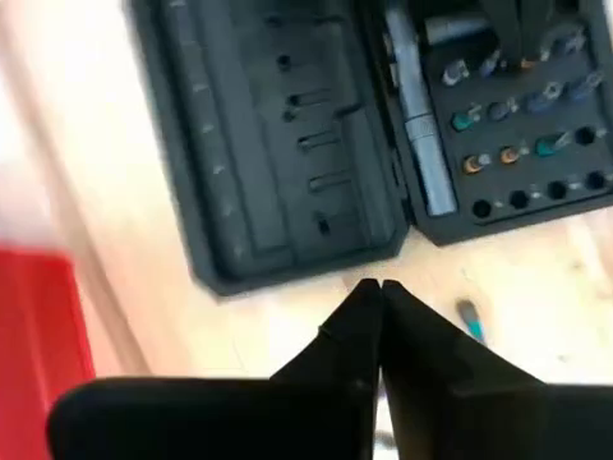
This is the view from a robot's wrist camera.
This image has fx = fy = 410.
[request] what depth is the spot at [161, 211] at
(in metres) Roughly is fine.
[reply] Approx. 0.20 metres
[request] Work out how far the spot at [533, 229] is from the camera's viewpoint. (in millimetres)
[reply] Approx. 175 millimetres
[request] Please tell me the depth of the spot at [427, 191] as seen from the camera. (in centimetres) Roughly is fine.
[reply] Approx. 17 centimetres
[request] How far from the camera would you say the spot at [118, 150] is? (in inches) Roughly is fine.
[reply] Approx. 8 inches
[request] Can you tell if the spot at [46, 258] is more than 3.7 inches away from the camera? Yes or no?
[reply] Yes
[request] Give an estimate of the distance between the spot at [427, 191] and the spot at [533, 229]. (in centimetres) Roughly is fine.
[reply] Approx. 5 centimetres
